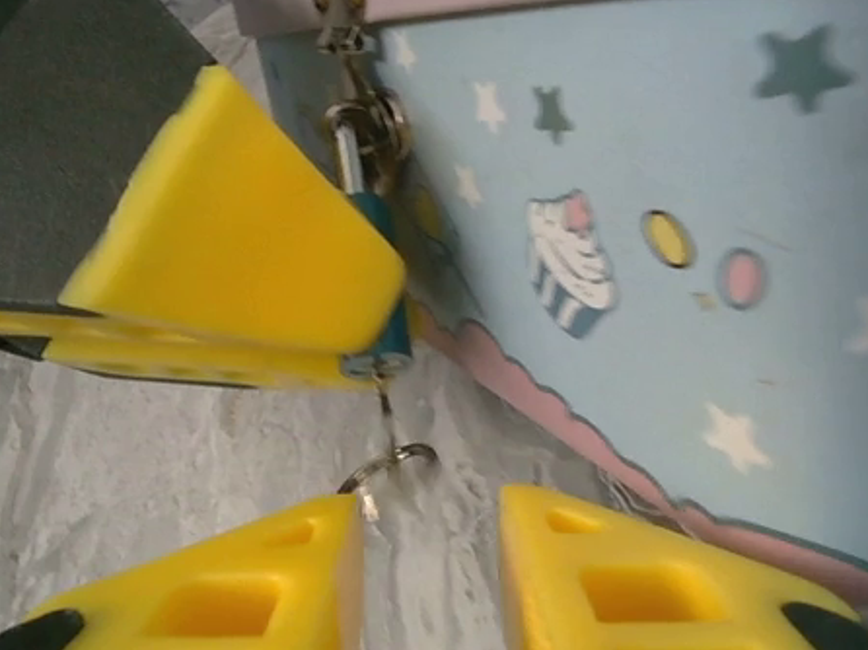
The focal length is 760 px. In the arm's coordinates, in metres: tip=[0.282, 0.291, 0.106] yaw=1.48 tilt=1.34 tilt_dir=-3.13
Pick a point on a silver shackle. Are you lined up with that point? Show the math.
Silver shackle: at (349, 166)
Spot straight below the gripper: below the image
Gap right in the image ≈ 0.000 m
Gap up in the image ≈ 0.046 m
Image right, in the arm's axes = (cos(yaw), sin(yaw)) = (cos(1.48), sin(1.48)) = (0.091, 0.996)
Image up, in the arm's axes = (-sin(yaw), cos(yaw)) = (-0.996, 0.091)
Move = gap right * image right + gap up * image up = 0.000 * (0.091, 0.996) + 0.046 * (-0.996, 0.091) = (-0.046, 0.004) m
New position = tip + move = (0.282, 0.291) + (-0.046, 0.004) = (0.236, 0.295) m
Distance to move = sqrt((-0.046)^2 + 0.004^2) = 0.046 m
Lined up (within 0.02 m)? 0.046 >= 0.02, so no
